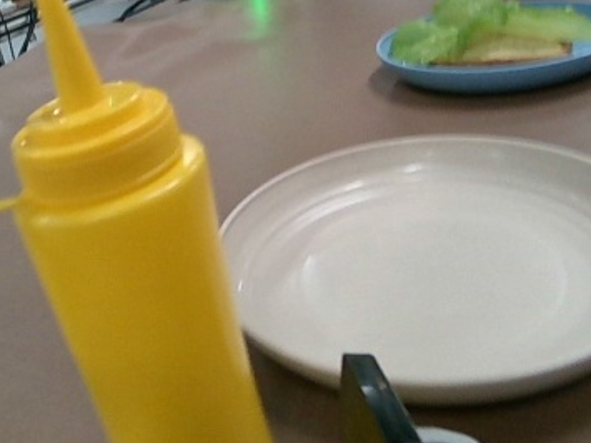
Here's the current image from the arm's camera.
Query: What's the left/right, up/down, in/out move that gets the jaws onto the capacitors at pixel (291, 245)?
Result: I'd need a view that shows the capacitors, and this one doesn't.
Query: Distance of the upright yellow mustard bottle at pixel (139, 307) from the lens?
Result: Its depth is about 13.5 centimetres.
